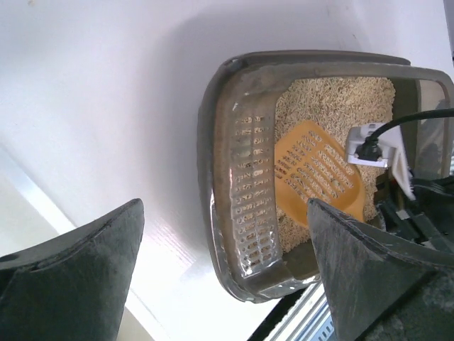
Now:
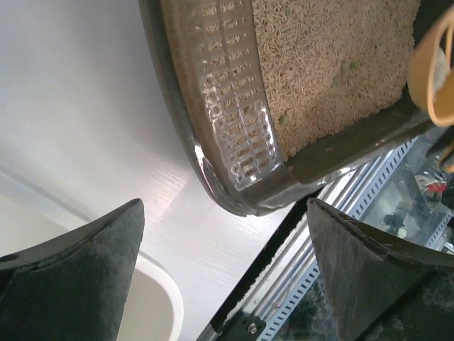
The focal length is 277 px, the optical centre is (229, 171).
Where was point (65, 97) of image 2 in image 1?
[120, 180]
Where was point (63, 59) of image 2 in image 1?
[128, 152]
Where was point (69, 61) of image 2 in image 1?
[131, 154]
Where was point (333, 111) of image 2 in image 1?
hidden
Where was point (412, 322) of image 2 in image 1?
on the gripper
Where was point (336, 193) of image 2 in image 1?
[321, 292]
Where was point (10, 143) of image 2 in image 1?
[68, 209]
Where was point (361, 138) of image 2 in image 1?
hidden
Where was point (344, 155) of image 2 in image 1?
hidden
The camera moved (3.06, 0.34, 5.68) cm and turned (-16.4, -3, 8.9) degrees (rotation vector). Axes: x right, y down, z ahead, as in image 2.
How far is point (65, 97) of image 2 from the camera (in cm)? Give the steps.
Same point in image 1: (120, 180)
Lens distortion: small
With the camera's turn undone = (120, 180) rotated by (16.4, 3, -8.9) degrees = (131, 116)
Disparity in x = 131 - 65 = 66 px
Pixels from centre = 131 - 229 = -98 px
Depth = (focal length * move right - pixels from centre * move ahead) / disparity = (277 * 3.06 - (-98) * 5.68) / 66 = (847.62 - (-556.64)) / 66 = 1404.26 / 66 = 21.3 cm
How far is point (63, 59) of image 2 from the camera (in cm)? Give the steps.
Same point in image 1: (128, 152)
Lens distortion: small
With the camera's turn undone = (128, 152) rotated by (16.4, 3, -8.9) degrees = (131, 86)
Disparity in x = 131 - 63 = 68 px
Pixels from centre = 131 - 229 = -98 px
Depth = (focal length * move right - pixels from centre * move ahead) / disparity = (277 * 3.06 - (-98) * 5.68) / 68 = (847.62 - (-556.64)) / 68 = 1404.26 / 68 = 20.7 cm
